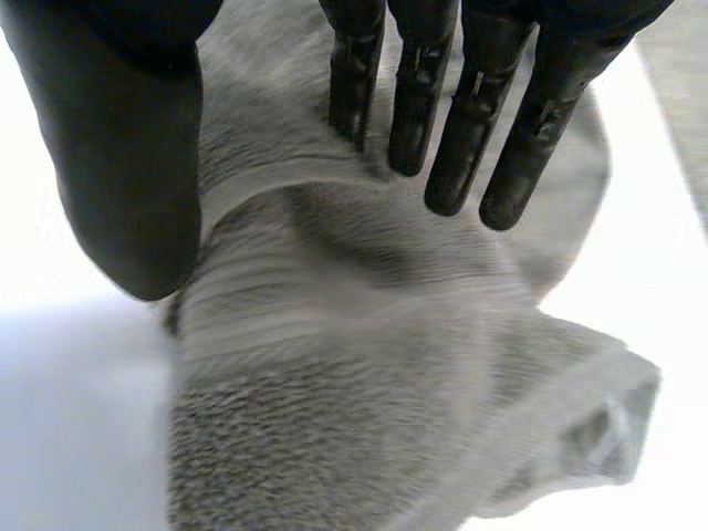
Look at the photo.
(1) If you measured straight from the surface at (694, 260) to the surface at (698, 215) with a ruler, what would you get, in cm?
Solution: Approx. 9.2 cm.
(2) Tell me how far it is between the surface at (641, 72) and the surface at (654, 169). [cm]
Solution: Approx. 18.9 cm.
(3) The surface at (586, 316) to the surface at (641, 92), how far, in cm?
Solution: Approx. 38.4 cm.
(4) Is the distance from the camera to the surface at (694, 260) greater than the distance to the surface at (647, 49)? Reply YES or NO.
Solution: NO.
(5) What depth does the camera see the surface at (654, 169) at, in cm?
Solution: Approx. 52.9 cm.
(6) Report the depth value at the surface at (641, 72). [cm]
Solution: Approx. 62.0 cm.
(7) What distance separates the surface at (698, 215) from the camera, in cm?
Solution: Approx. 56.4 cm.
